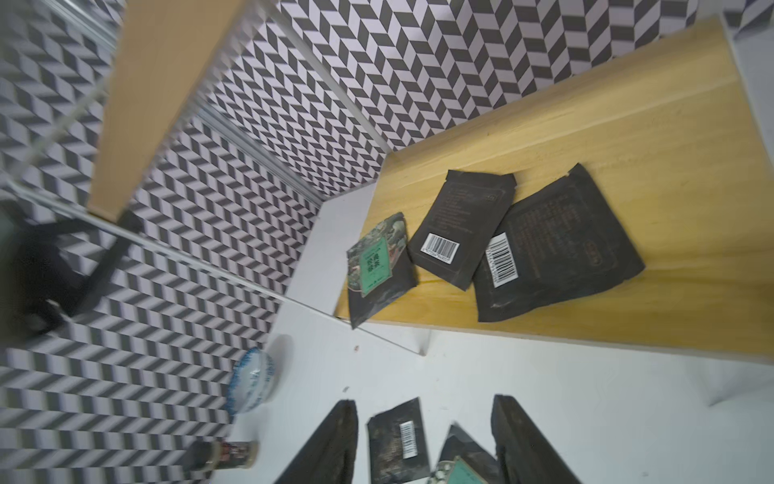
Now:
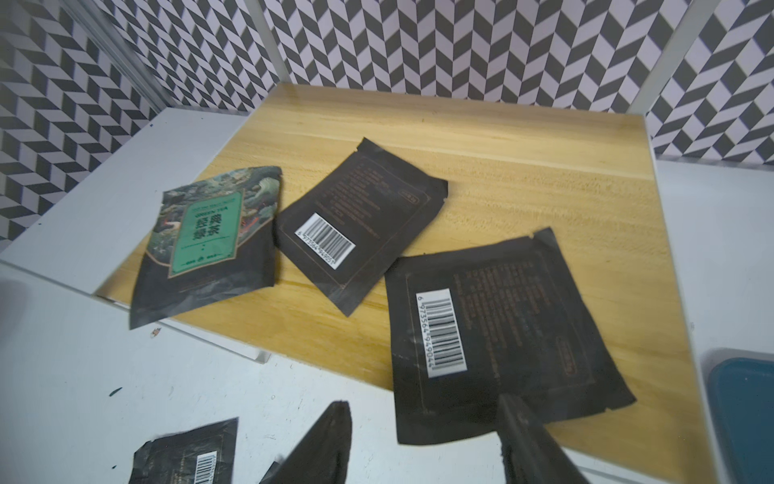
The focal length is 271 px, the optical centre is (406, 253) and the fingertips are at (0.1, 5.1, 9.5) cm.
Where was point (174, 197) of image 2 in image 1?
[352, 252]
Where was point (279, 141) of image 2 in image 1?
[396, 195]
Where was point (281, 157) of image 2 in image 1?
[400, 204]
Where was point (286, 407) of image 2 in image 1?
[448, 386]
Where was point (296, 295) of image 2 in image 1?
[431, 288]
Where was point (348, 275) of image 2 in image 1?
[459, 264]
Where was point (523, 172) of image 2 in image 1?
[584, 137]
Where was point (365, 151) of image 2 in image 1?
[452, 179]
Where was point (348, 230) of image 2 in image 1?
[453, 236]
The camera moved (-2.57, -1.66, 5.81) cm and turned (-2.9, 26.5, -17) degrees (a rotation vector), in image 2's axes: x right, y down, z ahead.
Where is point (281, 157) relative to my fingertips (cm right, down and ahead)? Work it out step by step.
Same point in image 1: (400, 204)
Lens distortion: small
Corrected for the turn = (400, 204) rotated by (2.9, -26.5, 17) degrees = (285, 163)
Parallax in y = 163 - 157 = 6 px, too small to triangulate
Depth ≈ 19.2 cm
Right of the camera ≈ -8.9 cm
Down from the camera ≈ -6.4 cm
Offset = (right, down, depth) - fingertips = (-8.9, -6.4, 19.2) - (0.1, 5.1, 9.5) = (-9.0, -11.5, 9.7) cm
Would closing now pinch that exact spot? no
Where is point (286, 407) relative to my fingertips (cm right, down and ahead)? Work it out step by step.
Same point in image 1: (448, 386)
Lens distortion: small
Corrected for the turn = (448, 386) rotated by (2.9, -26.5, 17) degrees = (280, 365)
Parallax in y = 365 - 407 = -42 px
Pixels from centre = 365 - 253 = 112 px
Depth = (focal length × move down - pixels from centre × move ahead) / parallax = (271 × (-1.66) - 112 × 5.81) / (-42) = (-449.86 - 650.72) / (-42) = -1100.58 / (-42) = 26.2 cm
Right of the camera ≈ -11.7 cm
Down from the camera ≈ 14.0 cm
Offset = (right, down, depth) - fingertips = (-11.7, 14.0, 26.2) - (0.1, 5.1, 9.5) = (-11.8, 8.9, 16.7) cm
Would closing now pinch that exact spot? no
